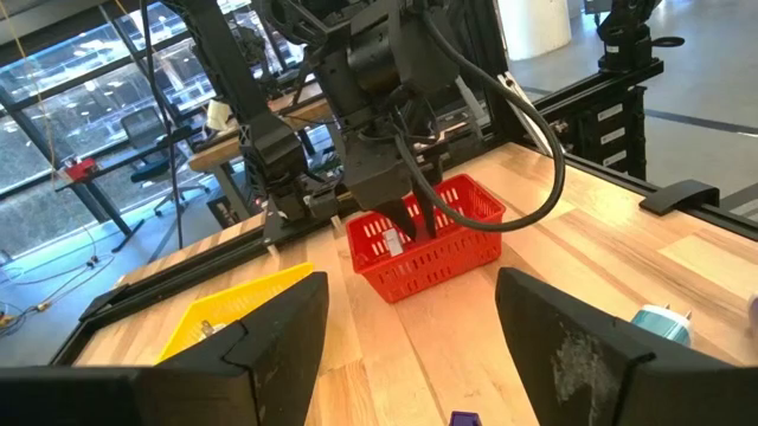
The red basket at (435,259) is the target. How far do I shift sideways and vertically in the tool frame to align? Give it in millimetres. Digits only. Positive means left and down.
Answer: (-40, 108)
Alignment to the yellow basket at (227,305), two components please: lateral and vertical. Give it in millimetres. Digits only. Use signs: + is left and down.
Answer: (181, 181)
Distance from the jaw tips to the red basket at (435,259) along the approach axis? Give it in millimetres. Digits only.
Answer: 234
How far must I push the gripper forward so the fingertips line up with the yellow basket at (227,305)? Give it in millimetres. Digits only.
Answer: 266
